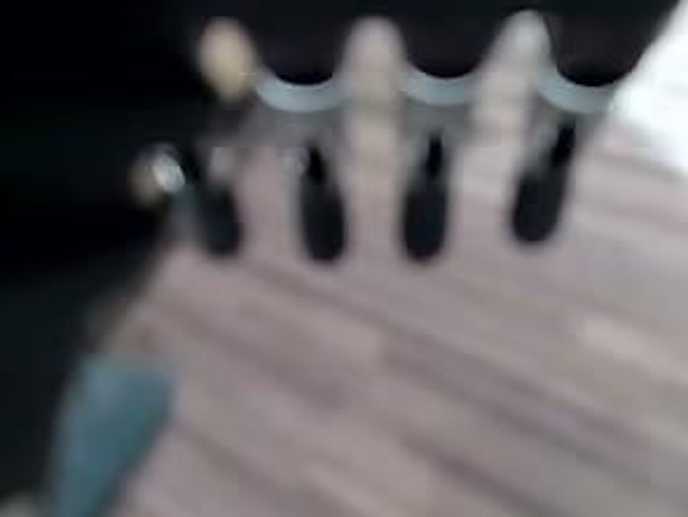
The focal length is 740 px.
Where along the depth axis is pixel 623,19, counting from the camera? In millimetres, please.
104 mm
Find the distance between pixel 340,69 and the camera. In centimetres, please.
14 cm
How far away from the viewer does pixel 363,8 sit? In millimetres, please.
100 mm
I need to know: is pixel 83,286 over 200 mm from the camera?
no
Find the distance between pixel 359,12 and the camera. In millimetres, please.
101 mm
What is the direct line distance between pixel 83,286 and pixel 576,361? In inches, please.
24 in
